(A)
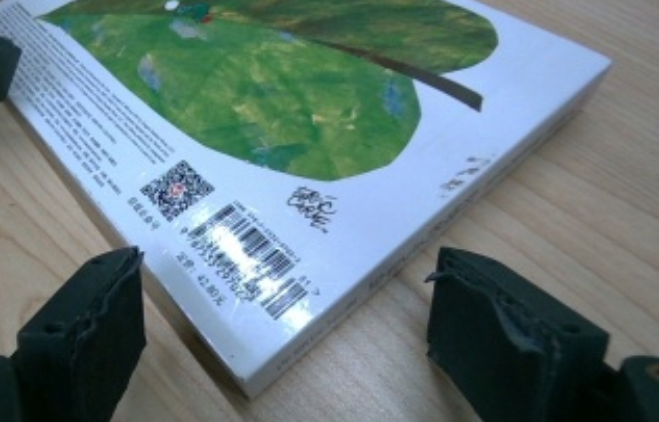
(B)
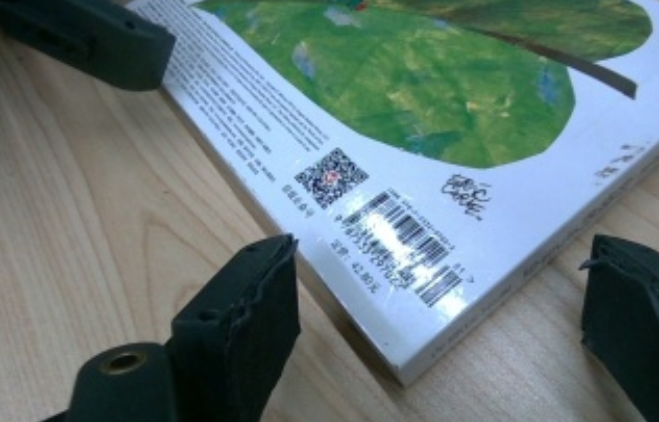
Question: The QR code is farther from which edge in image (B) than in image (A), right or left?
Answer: Left.

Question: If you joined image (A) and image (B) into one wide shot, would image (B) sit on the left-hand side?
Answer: Yes.

